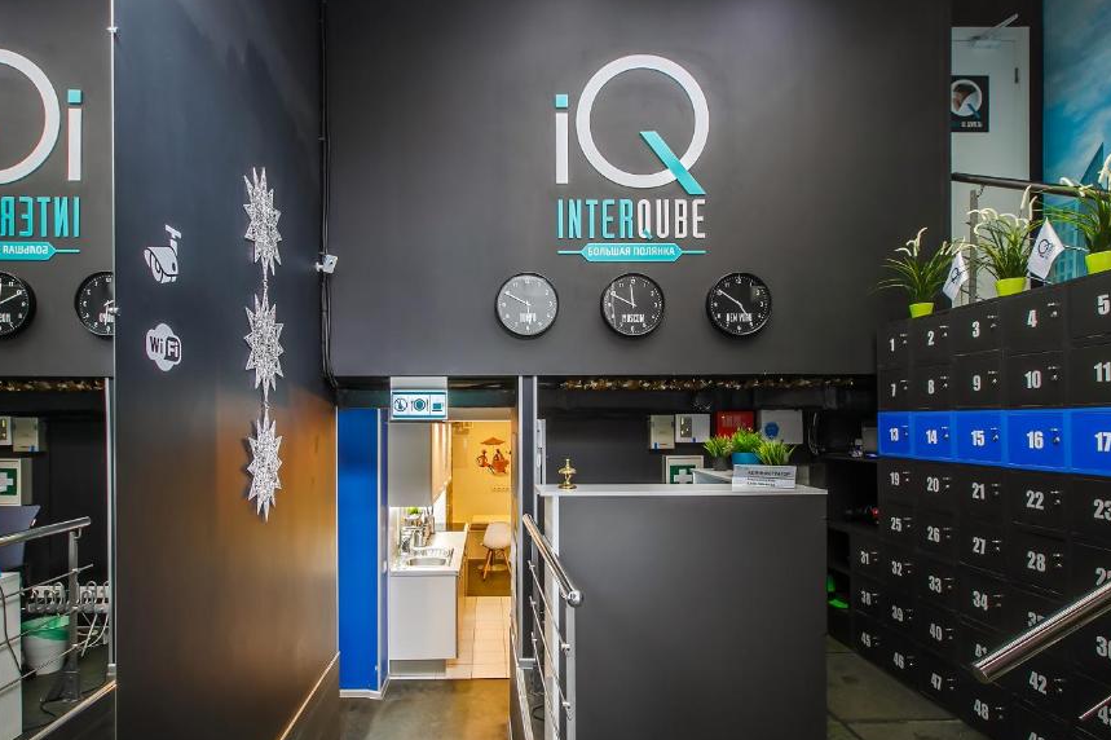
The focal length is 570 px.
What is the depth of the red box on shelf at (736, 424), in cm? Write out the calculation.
Edges: (714, 424), (755, 423)
Physical size: about 36.7 cm
Size in pixels = sqrt((755 - 714)^2 + (424 - 423)^2) = 41 px
Distance from the camera = focal length * physical size / size in pixels = 570 * 36.7 / 41 = 510.2 cm
